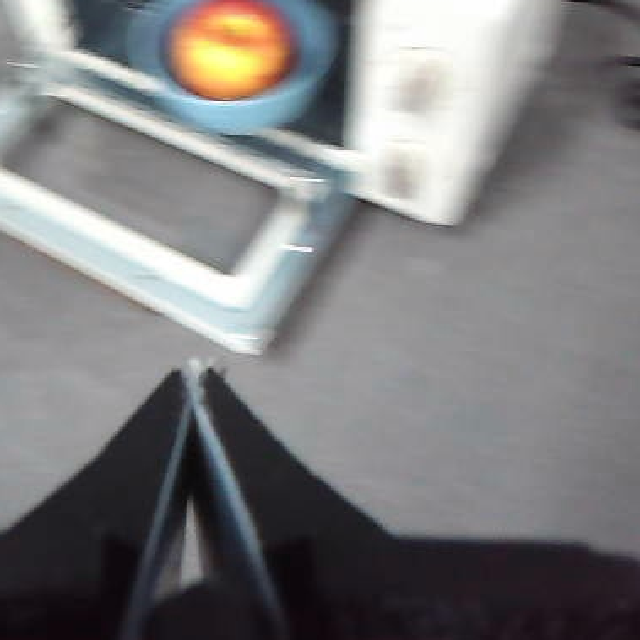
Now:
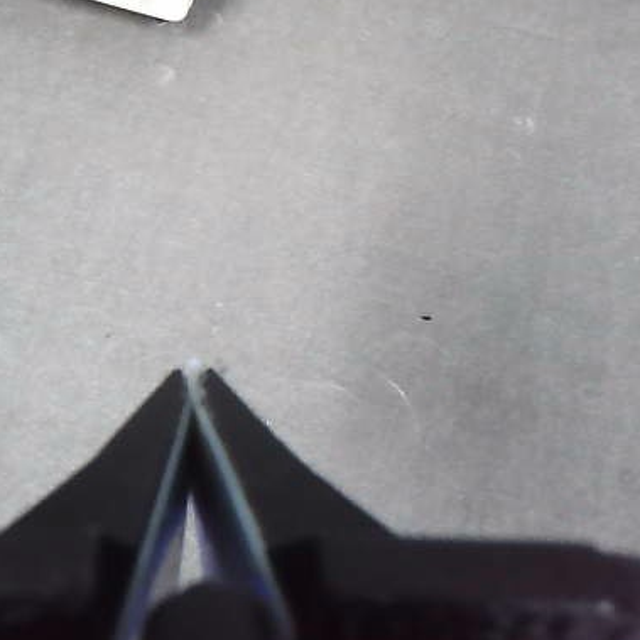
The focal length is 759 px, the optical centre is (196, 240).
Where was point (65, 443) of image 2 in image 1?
hidden
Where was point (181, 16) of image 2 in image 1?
[455, 221]
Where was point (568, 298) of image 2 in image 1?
out of view
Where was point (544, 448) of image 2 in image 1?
out of view
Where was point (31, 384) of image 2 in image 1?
hidden
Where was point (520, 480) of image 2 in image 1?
out of view
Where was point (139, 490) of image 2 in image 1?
on the gripper
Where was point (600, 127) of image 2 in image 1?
out of view
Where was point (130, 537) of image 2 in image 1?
on the gripper
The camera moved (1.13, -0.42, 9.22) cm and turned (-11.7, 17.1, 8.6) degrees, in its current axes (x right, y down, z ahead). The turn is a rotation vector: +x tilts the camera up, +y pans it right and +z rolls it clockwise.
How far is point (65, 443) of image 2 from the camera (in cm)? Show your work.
In image 1: hidden, so can't triangulate
Depth ≈ 37.2 cm
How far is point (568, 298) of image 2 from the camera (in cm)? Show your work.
In image 1: out of view, so can't triangulate
Depth ≈ 42.9 cm
